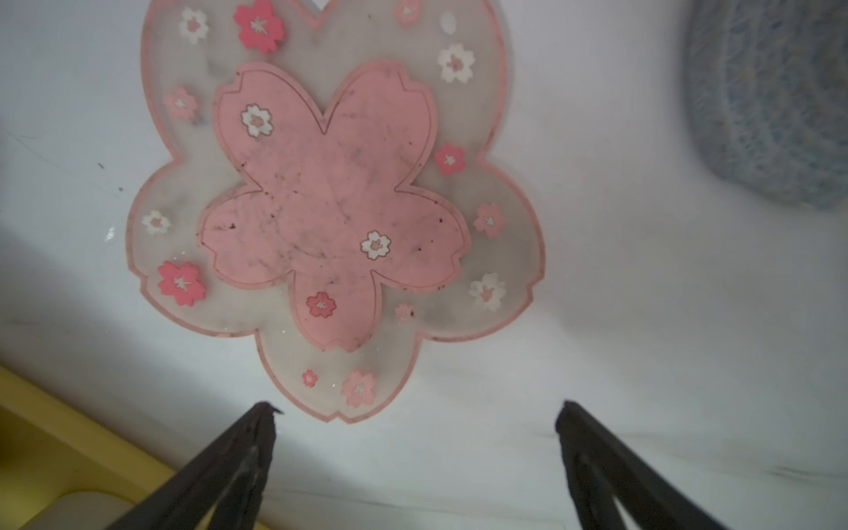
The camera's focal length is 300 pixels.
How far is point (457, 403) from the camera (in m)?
0.128
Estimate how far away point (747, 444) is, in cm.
12.7
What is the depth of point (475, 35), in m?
0.093
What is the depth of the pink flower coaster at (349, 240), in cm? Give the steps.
Actual size ≈ 15.0 cm
Opposite edges: (130, 211), (532, 211)
Apparent size = 532 − 130 = 402 px
Distance from the camera = focal length × actual size ÷ apparent size = 300 × 15.0 ÷ 402 = 11.2 cm
